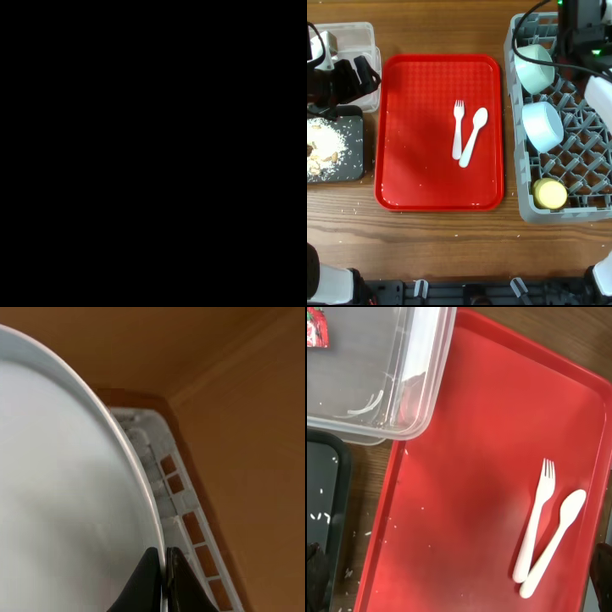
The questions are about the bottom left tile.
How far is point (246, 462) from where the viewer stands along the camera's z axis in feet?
1.81

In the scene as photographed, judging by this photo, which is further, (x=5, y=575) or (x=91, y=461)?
(x=5, y=575)

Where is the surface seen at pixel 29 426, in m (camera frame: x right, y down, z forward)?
(-0.054, -0.015, 0.124)

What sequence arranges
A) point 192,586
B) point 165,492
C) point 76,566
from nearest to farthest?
point 192,586 → point 76,566 → point 165,492

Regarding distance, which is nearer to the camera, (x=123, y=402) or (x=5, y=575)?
(x=5, y=575)

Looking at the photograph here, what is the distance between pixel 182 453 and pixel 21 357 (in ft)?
1.69

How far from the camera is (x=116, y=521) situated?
4.21 inches

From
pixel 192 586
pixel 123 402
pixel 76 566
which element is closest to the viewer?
pixel 192 586

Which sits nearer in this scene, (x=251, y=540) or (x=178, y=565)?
(x=178, y=565)

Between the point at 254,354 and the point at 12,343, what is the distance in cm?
50.7

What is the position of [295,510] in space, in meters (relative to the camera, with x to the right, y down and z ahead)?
(0.268, 0.096, 0.504)

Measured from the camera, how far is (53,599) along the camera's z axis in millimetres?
128

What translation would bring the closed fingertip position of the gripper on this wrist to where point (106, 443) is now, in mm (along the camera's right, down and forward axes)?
(-21, -41, 10)

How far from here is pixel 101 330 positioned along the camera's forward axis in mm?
374

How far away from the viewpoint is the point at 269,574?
0.54 metres

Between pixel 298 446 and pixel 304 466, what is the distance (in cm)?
3.8

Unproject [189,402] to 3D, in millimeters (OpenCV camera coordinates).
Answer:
(84, -127, 616)

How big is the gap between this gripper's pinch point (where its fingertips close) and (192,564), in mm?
349

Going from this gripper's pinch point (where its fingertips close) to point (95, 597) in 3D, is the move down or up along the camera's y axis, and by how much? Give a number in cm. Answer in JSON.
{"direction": "down", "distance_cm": 2.3}

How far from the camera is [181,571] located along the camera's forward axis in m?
0.07

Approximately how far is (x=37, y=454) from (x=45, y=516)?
29mm

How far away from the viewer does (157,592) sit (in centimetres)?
6.8

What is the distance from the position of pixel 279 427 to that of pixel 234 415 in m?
0.09

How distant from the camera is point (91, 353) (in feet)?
1.36

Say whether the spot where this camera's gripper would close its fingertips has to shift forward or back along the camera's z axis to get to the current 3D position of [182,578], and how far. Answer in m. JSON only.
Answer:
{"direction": "back", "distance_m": 0.026}

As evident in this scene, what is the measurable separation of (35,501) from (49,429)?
37 mm

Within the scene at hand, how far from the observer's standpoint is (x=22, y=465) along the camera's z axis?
0.432ft
